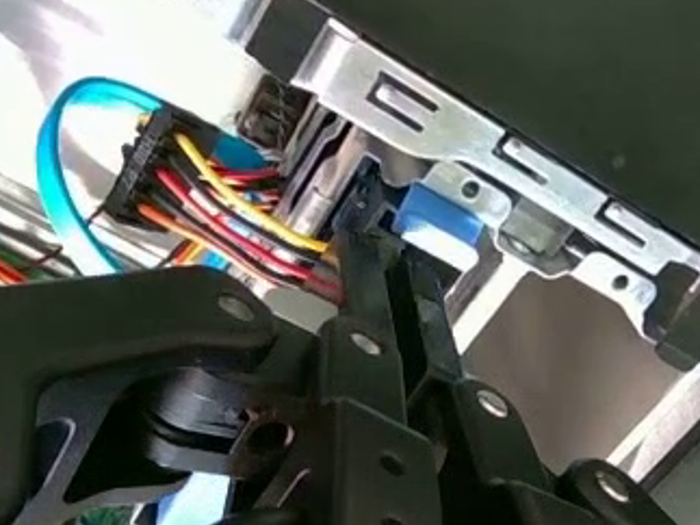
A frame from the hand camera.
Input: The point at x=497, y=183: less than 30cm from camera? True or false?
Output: True
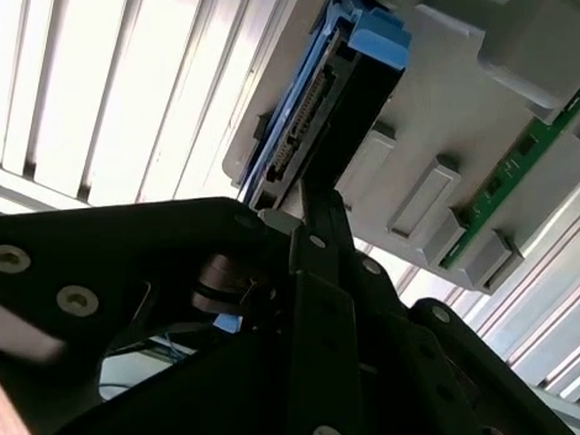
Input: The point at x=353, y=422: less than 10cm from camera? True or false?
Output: True
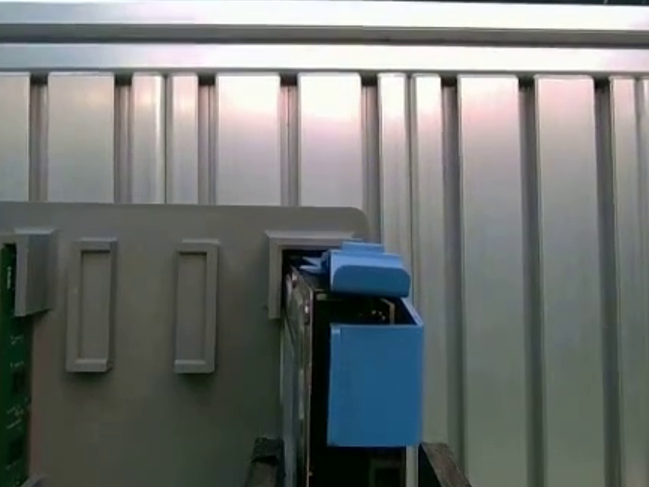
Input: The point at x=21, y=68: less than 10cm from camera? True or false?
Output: False
